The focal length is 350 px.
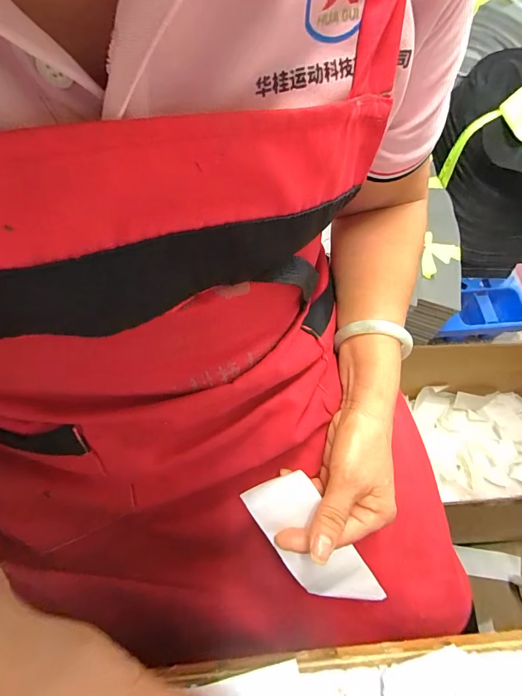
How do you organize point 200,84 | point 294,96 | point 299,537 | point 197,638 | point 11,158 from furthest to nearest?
point 197,638
point 299,537
point 294,96
point 200,84
point 11,158

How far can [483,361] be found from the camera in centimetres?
87.6

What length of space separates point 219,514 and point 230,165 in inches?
11.47

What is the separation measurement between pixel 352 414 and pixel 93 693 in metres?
0.220

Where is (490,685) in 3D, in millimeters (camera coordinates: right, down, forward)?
(146, 214, 224)

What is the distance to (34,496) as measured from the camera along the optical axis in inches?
10.91

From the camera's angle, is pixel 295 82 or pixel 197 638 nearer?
pixel 295 82

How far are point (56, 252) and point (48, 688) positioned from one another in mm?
194

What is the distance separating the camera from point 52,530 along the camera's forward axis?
0.295 m

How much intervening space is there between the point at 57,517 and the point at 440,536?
1.109ft

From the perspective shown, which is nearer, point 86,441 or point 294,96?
point 294,96

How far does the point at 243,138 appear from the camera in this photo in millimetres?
155

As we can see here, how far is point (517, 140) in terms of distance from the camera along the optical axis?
0.767 m

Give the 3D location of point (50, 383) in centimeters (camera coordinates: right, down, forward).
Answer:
(-13.3, 2.2, 22.2)

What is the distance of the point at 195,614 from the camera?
353mm

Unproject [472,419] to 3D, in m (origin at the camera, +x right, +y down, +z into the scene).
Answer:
(0.585, 0.197, 0.975)

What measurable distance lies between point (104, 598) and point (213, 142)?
39.1 centimetres

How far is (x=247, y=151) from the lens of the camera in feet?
0.524

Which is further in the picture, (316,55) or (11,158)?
(316,55)

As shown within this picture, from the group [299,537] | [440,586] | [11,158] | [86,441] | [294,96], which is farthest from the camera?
[440,586]

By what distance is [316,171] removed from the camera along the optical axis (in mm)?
184

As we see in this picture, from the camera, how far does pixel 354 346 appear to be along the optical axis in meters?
0.316

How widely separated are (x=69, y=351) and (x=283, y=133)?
16.4 centimetres
